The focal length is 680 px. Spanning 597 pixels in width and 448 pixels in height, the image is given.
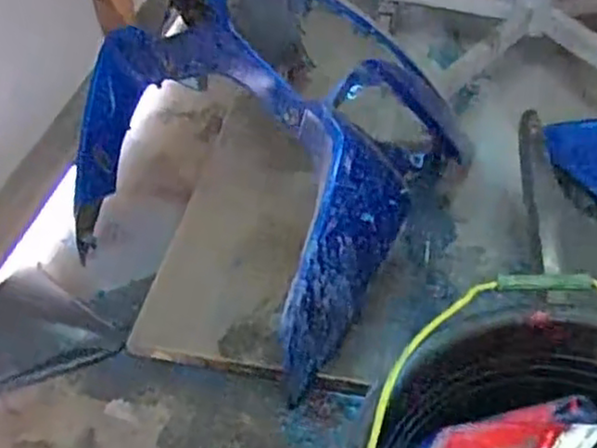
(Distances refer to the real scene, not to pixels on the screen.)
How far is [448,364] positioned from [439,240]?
38.8 cm

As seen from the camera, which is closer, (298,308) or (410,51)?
(298,308)

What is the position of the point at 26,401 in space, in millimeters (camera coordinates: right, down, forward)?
(-332, 216, 827)

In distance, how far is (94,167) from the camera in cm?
89.2

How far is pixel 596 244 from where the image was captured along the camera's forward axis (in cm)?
76.9

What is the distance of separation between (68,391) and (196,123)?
56.5cm

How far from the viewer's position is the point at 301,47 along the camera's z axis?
3.708 feet

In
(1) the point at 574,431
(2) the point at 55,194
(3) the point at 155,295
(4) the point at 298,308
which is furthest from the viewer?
(2) the point at 55,194

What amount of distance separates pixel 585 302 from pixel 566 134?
45.7 centimetres

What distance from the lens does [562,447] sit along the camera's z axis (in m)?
0.43

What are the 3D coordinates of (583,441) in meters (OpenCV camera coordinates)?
(0.183, 0.140, 0.443)

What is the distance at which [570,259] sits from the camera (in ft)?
2.48

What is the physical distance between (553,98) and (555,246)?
0.45m

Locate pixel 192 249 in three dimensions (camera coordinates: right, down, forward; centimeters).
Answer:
(-14.8, 3.5, 94.9)

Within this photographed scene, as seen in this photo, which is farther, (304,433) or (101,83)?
(101,83)

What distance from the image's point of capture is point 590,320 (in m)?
0.55

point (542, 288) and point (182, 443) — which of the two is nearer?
point (542, 288)

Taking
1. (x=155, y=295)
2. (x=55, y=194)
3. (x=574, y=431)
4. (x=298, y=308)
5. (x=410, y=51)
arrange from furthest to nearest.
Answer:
1. (x=410, y=51)
2. (x=55, y=194)
3. (x=155, y=295)
4. (x=298, y=308)
5. (x=574, y=431)

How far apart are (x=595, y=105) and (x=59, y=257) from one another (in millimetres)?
860

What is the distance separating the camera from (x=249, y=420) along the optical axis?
2.531 feet

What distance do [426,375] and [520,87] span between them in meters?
0.77

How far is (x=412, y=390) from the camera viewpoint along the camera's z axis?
530mm

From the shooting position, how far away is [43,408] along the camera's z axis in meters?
0.82
